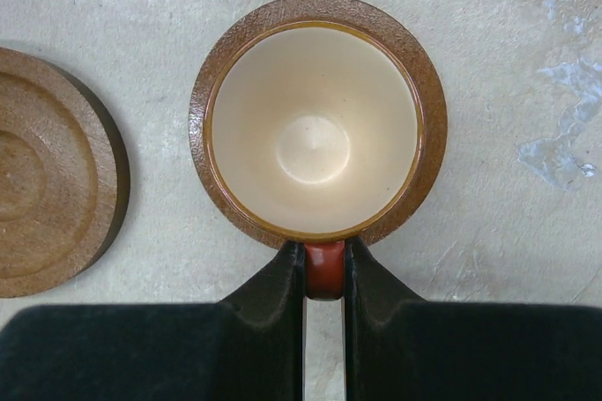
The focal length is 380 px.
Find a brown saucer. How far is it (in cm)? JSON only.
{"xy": [37, 194], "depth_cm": 17.0}
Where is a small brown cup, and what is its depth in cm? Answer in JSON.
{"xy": [317, 106], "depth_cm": 11.5}
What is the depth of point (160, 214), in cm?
17.8
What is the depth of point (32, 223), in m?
0.170
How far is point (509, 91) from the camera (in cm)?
17.1
